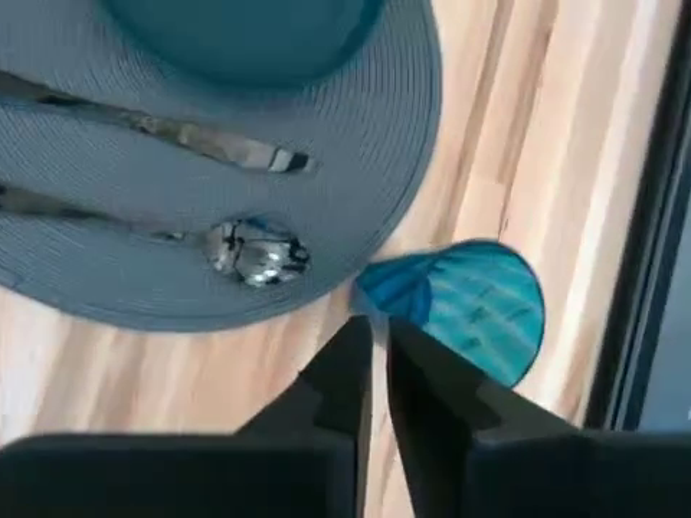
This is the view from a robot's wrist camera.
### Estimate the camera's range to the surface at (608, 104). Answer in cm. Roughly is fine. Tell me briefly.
The range from the camera to the surface at (608, 104) is 44 cm.

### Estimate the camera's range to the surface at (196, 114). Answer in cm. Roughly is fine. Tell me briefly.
The range from the camera to the surface at (196, 114) is 30 cm.

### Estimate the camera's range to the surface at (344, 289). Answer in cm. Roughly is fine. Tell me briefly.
The range from the camera to the surface at (344, 289) is 35 cm.

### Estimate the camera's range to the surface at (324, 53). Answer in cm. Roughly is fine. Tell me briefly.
The range from the camera to the surface at (324, 53) is 33 cm.

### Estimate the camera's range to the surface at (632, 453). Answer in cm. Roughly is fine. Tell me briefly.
The range from the camera to the surface at (632, 453) is 3 cm.

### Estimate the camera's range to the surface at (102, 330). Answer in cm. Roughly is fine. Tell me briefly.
The range from the camera to the surface at (102, 330) is 30 cm.

